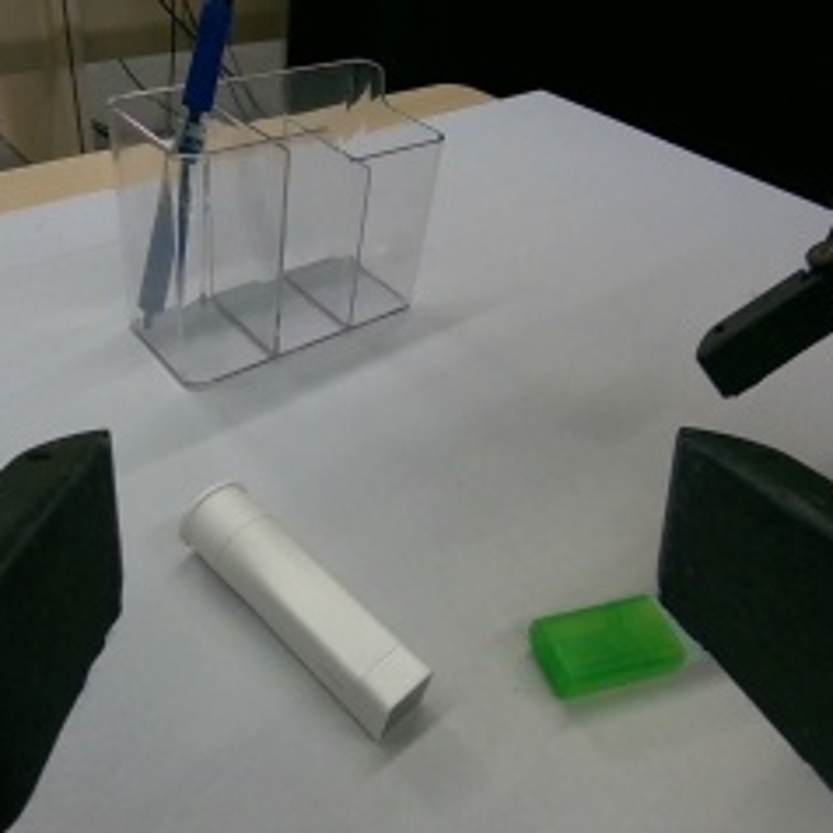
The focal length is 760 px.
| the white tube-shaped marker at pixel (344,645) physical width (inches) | 0.9 |
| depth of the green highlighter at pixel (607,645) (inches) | 8.8 |
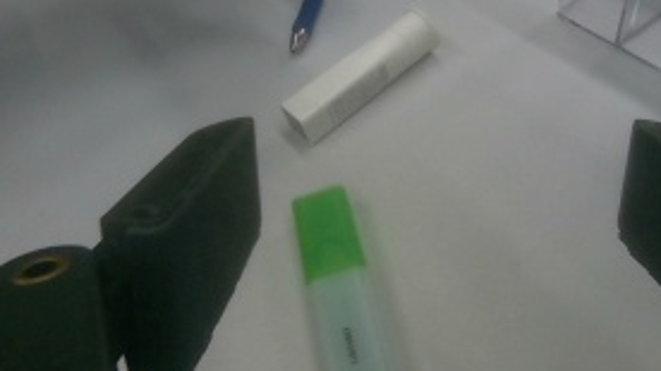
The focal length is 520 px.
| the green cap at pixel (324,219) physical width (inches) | 0.9 |
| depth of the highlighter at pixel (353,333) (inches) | 7.0 |
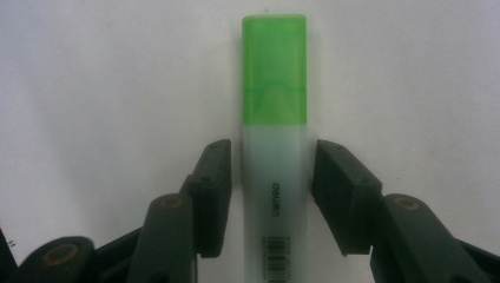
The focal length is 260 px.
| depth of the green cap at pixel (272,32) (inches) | 3.7 |
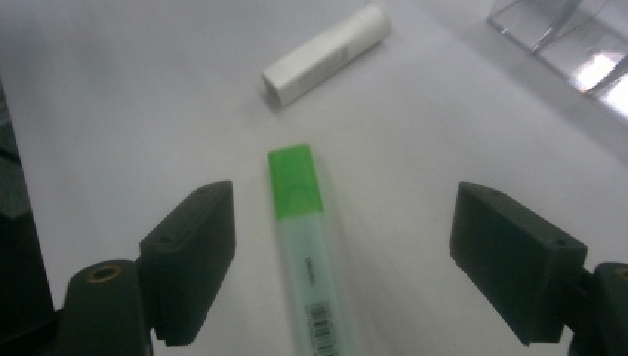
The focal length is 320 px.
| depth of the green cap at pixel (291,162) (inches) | 6.7 |
